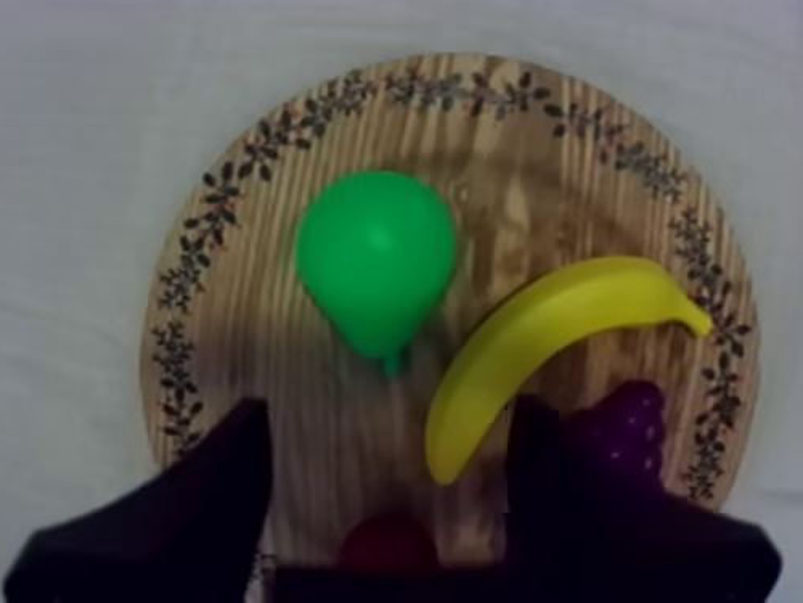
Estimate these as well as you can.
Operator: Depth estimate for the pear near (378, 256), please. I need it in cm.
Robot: Estimated at 25 centimeters.
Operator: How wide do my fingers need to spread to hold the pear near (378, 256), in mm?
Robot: I'd put it at 70 millimeters.
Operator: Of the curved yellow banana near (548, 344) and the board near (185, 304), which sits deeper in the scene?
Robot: It would be the board.
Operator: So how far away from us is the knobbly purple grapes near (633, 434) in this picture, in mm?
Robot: I'd estimate 272 millimeters.
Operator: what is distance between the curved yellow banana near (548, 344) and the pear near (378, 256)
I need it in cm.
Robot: Approximately 9 centimeters.
